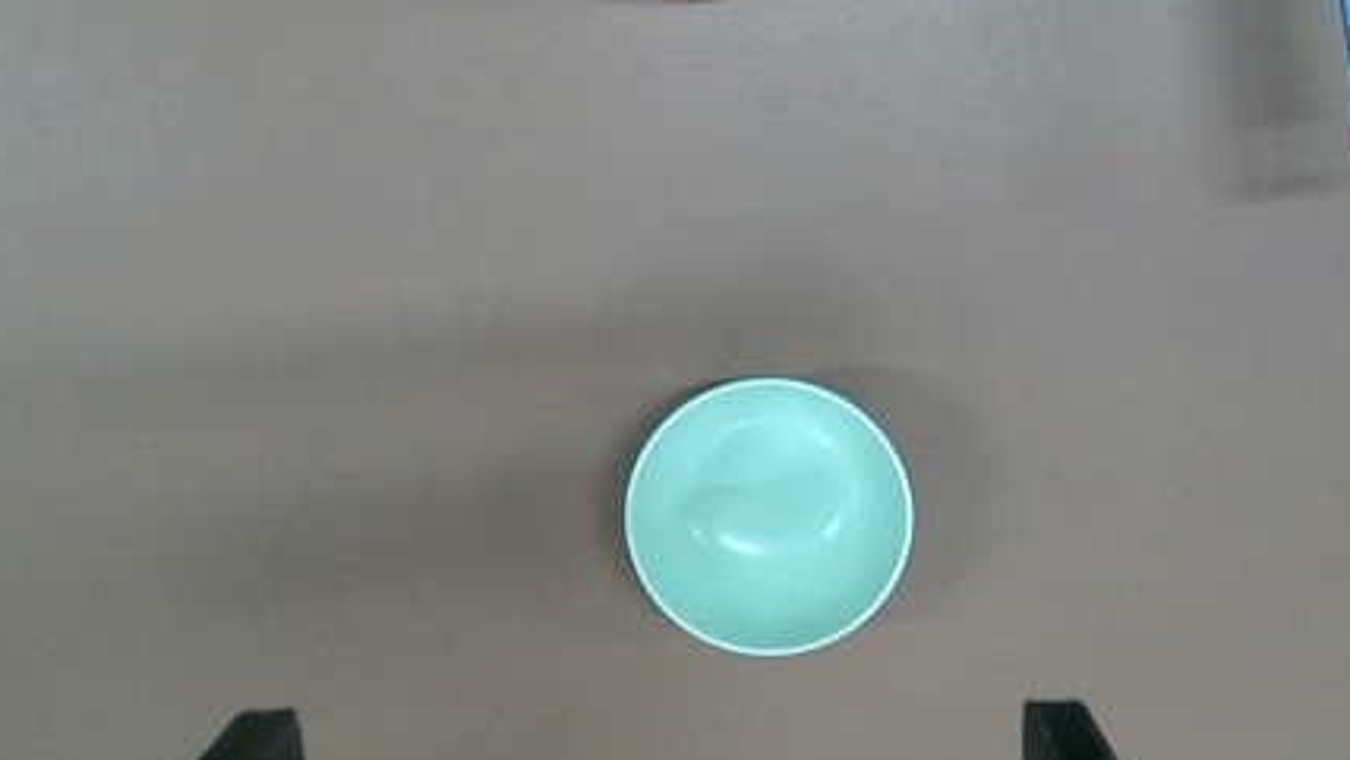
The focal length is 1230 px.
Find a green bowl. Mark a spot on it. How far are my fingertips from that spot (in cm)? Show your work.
Where the fingertips would meet: at (665, 726), depth ≈ 16.4 cm
Green bowl: at (768, 515), depth ≈ 61.6 cm
Forward = object depth − fingertip depth = 61.6 − 16.4 = 45.2 cm
Right of the fingertips ≈ 2.2 cm
Down from the fingertips ≈ 5.8 cm
Straight-line distance = √(forward² + right² + down²) = √(45.2² + 2.2² + 5.8²) = 45.6 cm
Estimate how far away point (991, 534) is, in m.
0.625
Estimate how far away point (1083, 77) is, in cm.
59.1
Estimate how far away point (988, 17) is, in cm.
58.8
